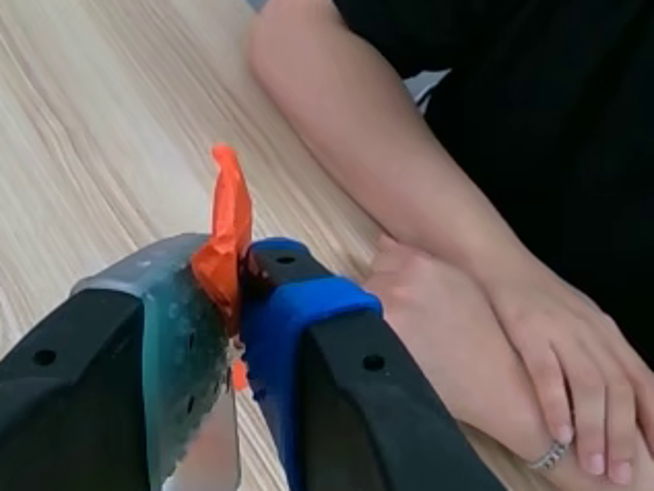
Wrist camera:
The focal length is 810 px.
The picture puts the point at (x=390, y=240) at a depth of 0.530 metres.
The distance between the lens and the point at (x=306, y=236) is 0.562 metres.
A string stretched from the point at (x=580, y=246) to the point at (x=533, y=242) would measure 0.038 metres.
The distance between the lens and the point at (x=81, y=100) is 0.565 metres.
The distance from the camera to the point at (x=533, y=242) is 0.623 metres.
